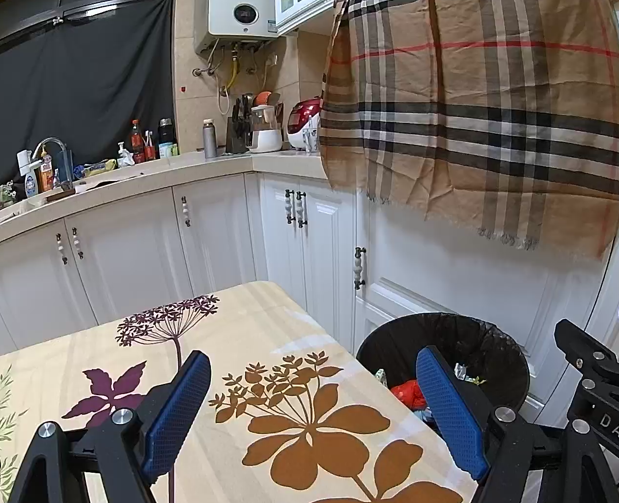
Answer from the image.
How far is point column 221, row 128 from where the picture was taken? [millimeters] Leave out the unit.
1570
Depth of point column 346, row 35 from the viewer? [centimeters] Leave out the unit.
55.1
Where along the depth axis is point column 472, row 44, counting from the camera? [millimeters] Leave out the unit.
334
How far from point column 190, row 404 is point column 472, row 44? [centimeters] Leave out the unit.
54.2
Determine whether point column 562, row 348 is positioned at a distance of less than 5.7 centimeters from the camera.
Nope.
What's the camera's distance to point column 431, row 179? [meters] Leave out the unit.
0.481
